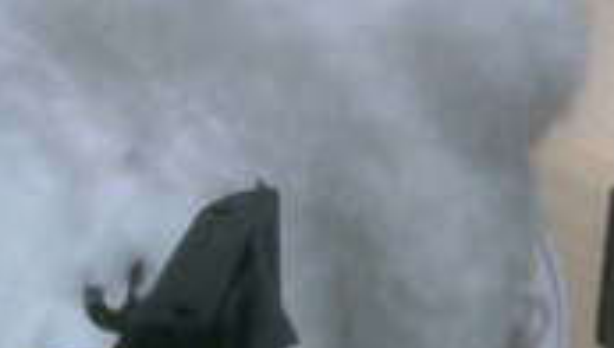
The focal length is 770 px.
The range from the camera to pixel (x=211, y=55) is 0.129 m.
The straight-line distance between pixel (x=377, y=37) and pixel (x=111, y=62) is 0.061 m.
Seen from the camera, pixel (x=55, y=250) lies at a depth of 0.153 m.
